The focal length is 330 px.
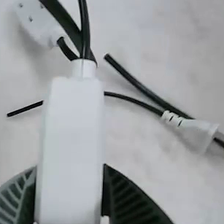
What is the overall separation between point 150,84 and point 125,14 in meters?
0.057

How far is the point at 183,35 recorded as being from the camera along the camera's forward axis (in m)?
0.252

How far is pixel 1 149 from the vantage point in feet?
0.895

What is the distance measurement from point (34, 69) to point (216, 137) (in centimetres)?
14.9

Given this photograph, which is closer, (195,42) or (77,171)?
(77,171)

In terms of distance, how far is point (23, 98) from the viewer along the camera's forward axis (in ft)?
0.883

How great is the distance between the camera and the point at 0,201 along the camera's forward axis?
95mm

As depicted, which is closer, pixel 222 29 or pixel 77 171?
pixel 77 171

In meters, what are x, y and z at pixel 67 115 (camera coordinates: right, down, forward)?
(-0.016, 0.001, 0.115)

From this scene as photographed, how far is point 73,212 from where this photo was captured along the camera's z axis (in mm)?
106

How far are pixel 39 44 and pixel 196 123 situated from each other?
0.448ft

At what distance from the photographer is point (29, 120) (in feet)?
0.882

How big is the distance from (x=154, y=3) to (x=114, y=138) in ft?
0.349

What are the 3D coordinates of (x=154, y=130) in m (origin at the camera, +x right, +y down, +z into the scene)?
(0.032, 0.014, 0.256)

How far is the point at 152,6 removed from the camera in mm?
254

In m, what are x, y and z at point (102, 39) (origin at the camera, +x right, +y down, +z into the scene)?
(-0.008, -0.057, 0.260)

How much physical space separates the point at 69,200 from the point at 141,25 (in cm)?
18.0

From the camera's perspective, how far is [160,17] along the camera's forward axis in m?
0.254

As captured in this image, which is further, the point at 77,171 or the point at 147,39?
the point at 147,39

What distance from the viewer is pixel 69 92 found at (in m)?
0.120

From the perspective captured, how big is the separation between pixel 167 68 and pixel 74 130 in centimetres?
15.5
